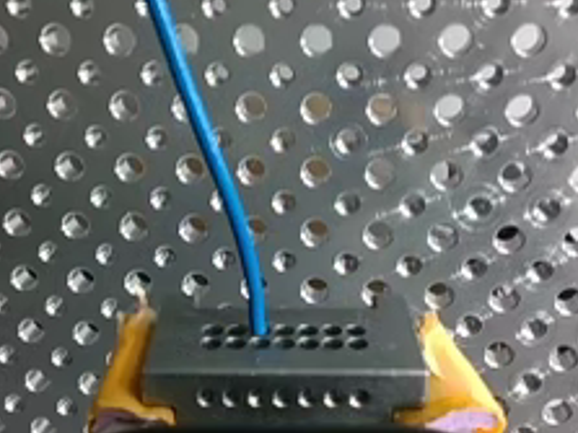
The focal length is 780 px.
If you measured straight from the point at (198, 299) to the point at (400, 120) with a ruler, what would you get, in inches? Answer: 3.5 inches
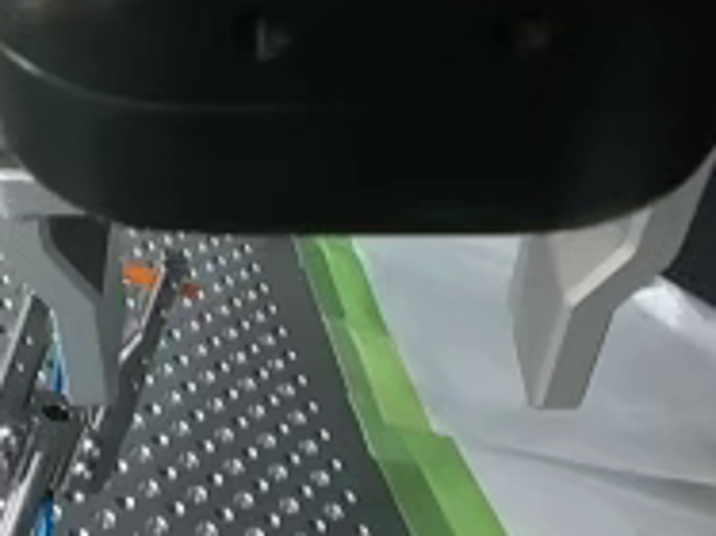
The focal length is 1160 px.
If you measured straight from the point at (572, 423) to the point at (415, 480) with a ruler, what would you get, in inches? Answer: 5.7 inches
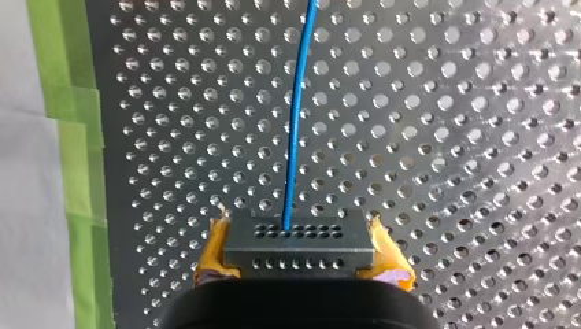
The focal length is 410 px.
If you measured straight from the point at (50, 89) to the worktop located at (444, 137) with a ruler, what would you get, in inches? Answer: 11.8 inches
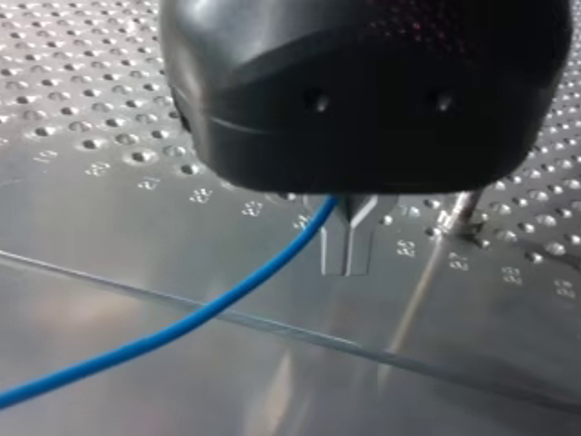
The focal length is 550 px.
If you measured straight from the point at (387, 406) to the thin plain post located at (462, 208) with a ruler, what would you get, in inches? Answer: 3.8 inches
